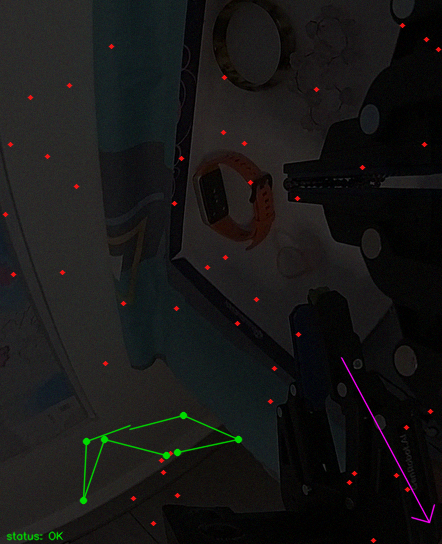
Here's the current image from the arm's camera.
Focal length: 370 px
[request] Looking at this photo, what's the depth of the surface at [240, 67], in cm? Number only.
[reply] 21.3
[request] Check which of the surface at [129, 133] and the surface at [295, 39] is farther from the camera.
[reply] surface at [129, 133]
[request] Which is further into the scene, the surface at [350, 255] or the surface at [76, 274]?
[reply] surface at [76, 274]
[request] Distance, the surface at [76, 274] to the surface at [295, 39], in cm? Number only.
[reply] 36.4
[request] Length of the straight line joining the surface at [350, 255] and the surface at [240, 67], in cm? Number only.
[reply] 14.2
